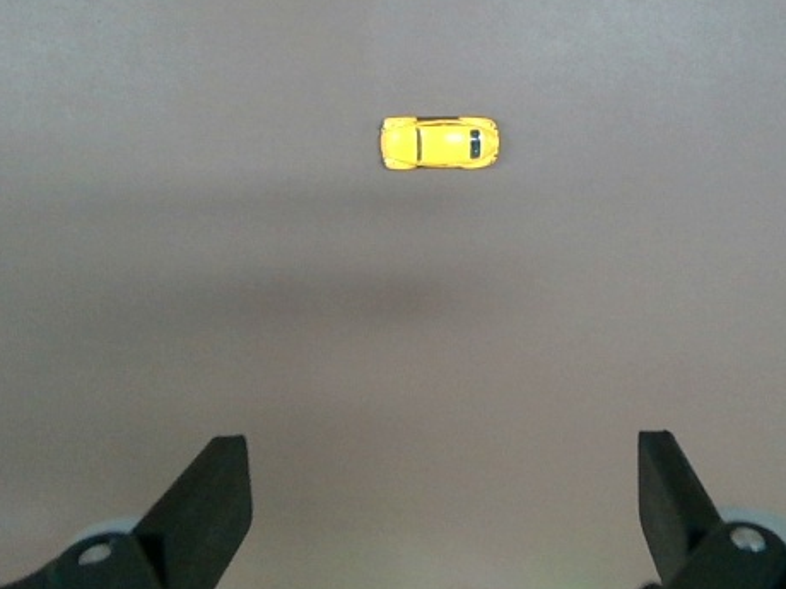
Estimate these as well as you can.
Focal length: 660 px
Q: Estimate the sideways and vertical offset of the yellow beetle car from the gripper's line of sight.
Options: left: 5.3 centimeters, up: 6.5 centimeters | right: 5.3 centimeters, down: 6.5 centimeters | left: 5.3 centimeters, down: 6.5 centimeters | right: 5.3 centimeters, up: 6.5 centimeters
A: left: 5.3 centimeters, up: 6.5 centimeters
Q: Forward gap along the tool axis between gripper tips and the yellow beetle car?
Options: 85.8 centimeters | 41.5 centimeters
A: 41.5 centimeters
